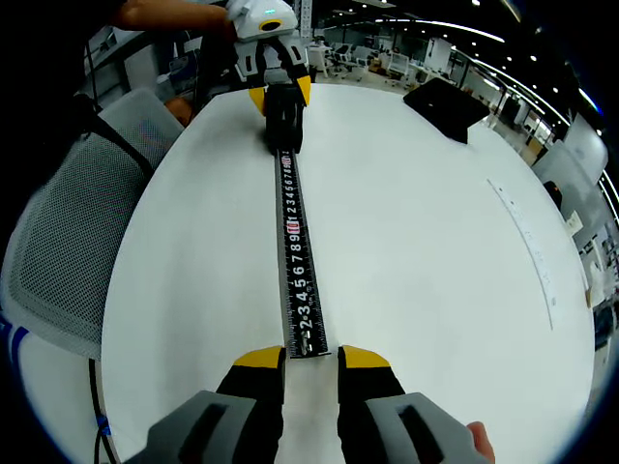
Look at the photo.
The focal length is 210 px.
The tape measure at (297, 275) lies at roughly 5.9 inches from the camera.
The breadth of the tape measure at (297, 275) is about 1.0 inches.
